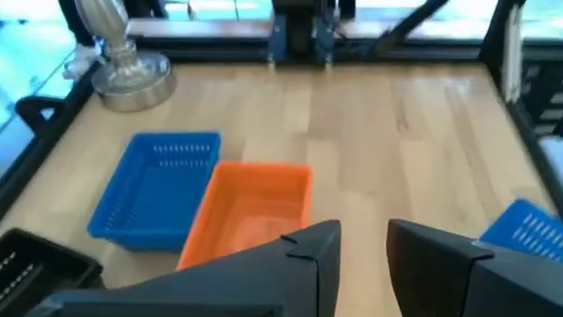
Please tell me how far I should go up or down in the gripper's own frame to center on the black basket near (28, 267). Offset is 17.0 centimeters down.
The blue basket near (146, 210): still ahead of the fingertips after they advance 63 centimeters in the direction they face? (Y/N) N
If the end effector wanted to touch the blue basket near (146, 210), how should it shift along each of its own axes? It's 24.6 centimeters left, 13.9 centimeters down and 31.0 centimeters forward.
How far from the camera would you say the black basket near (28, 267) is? Maybe 38.4 centimeters.
